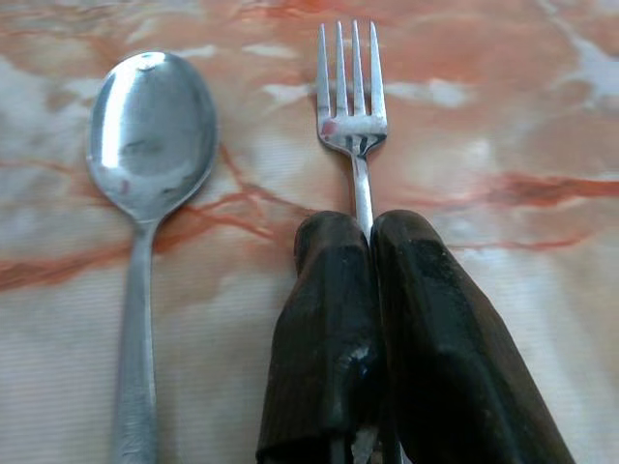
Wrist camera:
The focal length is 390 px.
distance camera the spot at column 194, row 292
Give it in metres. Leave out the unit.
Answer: 0.101
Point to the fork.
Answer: column 353, row 127
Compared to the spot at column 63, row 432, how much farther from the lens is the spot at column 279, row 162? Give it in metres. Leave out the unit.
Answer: 0.042
